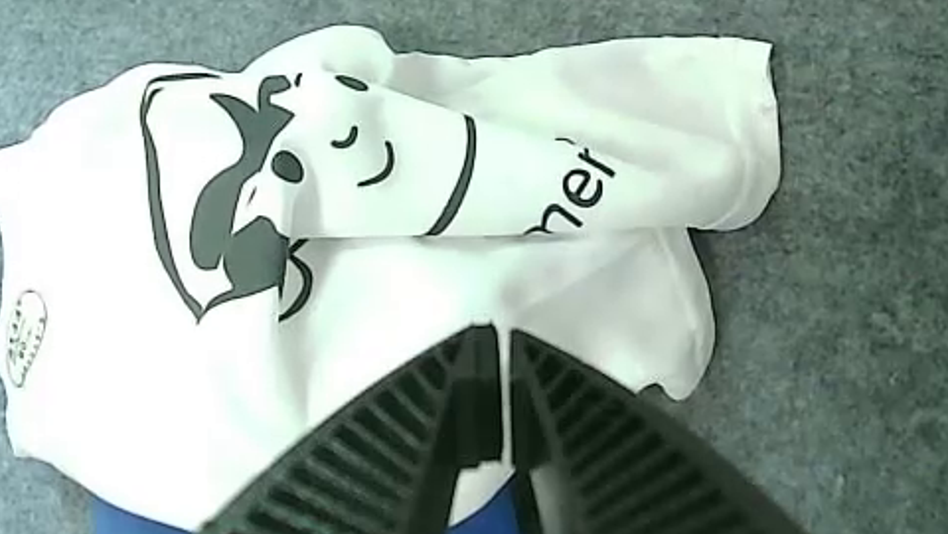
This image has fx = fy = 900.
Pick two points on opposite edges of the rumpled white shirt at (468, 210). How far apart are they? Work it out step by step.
True span ~ 26.3 cm
Endpoints: (2, 384), (775, 96)
Span in the image = sqrt((775 - 2)**2 + (384 - 96)**2) = 825 px
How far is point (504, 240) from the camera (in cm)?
26.4
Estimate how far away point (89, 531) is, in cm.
31.3
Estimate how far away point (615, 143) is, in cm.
29.1
